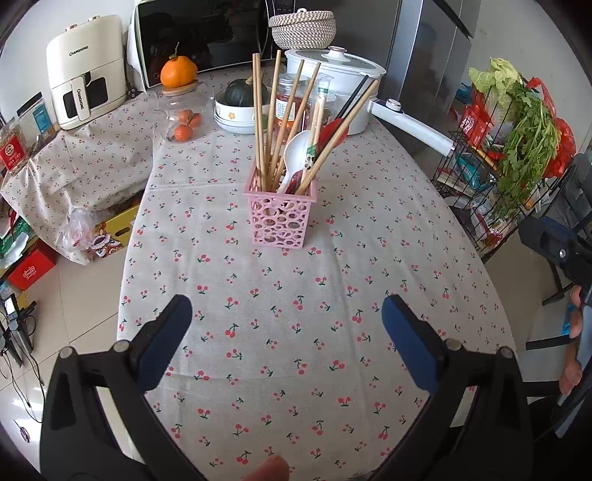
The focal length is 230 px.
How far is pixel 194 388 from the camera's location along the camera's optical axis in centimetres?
18.9

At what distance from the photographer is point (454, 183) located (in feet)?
1.593

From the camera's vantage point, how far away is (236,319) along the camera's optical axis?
24.6 cm

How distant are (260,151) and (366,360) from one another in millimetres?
276

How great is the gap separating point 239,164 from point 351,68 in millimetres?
289

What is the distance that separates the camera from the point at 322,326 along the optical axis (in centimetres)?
24.7

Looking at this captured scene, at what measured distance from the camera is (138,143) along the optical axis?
0.504 metres

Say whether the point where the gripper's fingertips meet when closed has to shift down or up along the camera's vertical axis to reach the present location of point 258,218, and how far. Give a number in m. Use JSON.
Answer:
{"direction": "up", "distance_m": 0.052}

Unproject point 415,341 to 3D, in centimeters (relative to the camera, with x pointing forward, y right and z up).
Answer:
(7.2, 5.1, -4.3)

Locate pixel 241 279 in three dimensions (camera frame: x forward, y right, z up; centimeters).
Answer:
(27.8, -5.5, -5.8)

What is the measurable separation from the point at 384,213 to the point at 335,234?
4.16 inches

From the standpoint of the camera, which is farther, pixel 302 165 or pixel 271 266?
pixel 271 266

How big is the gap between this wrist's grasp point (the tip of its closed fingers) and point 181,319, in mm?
62

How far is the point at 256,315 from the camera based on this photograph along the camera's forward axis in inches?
9.90

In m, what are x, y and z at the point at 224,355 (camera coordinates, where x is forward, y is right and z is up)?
(0.218, -0.068, -0.135)

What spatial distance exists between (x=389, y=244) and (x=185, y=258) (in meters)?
0.298

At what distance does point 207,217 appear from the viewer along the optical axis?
1.090ft

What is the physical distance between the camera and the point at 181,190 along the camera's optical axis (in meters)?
0.358

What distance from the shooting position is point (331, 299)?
26.7 cm

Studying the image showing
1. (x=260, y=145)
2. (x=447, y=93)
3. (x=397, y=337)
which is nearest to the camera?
(x=397, y=337)

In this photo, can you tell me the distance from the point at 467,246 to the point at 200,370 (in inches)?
18.15

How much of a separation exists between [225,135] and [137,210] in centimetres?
35.7

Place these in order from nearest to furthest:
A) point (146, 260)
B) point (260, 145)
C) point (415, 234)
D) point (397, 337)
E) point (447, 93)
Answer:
1. point (397, 337)
2. point (260, 145)
3. point (146, 260)
4. point (415, 234)
5. point (447, 93)

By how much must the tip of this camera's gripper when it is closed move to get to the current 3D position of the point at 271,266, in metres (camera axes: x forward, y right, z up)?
(0.161, -0.019, -0.009)

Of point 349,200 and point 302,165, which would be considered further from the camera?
point 349,200

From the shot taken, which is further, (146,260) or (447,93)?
(447,93)

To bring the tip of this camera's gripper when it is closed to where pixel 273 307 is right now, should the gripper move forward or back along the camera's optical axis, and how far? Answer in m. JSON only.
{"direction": "forward", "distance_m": 0.128}
